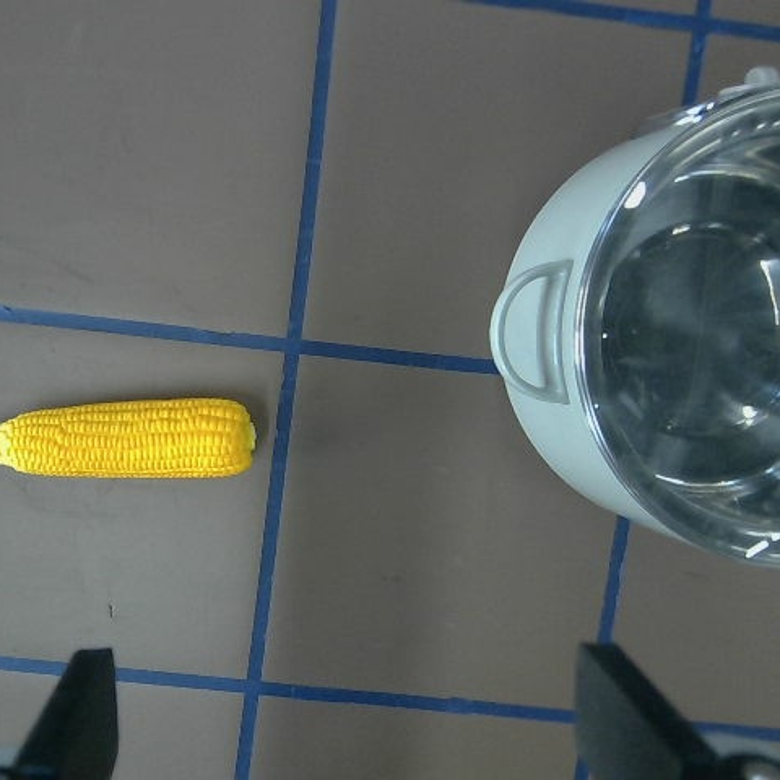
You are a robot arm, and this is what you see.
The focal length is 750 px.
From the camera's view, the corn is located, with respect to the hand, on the left.
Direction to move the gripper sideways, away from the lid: left.
